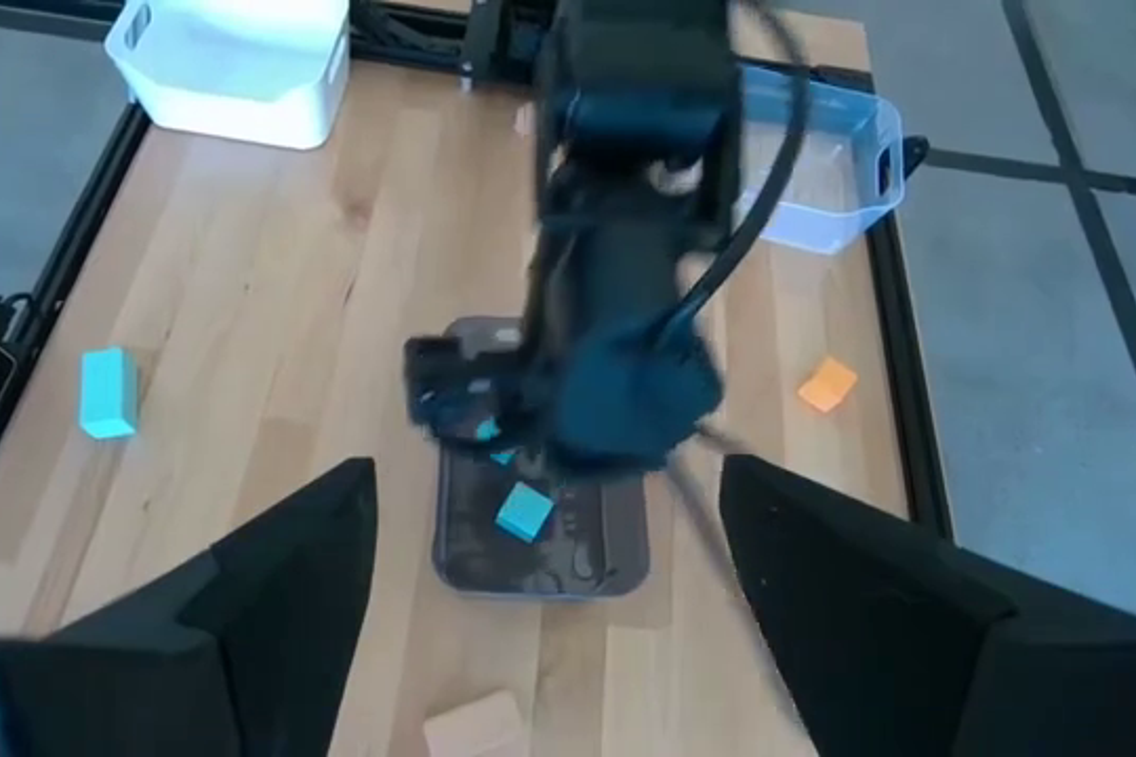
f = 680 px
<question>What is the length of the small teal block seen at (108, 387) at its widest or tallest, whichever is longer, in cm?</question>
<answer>About 6.9 cm, I think.</answer>
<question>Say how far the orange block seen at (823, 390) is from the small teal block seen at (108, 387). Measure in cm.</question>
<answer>Roughly 57.5 cm.</answer>
